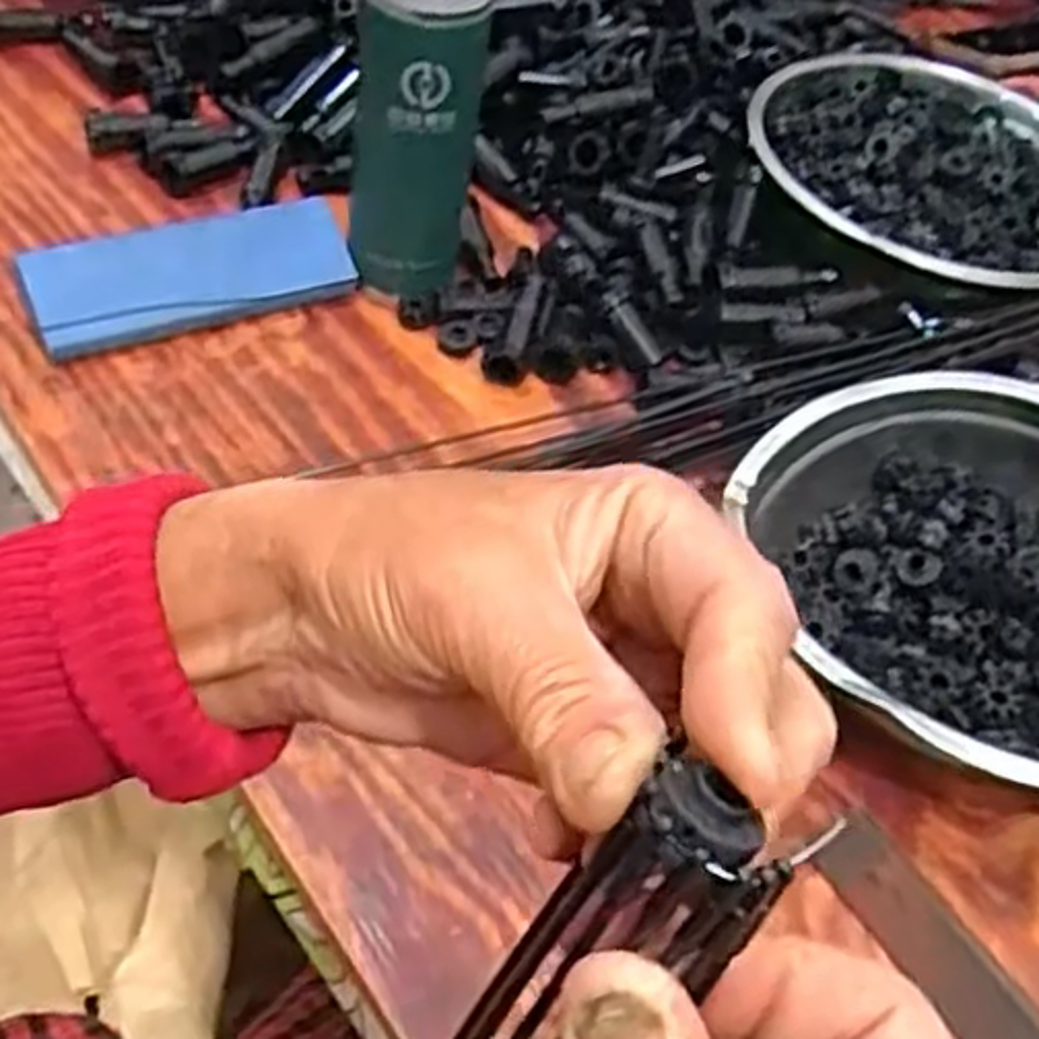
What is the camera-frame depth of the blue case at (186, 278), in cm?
64.6
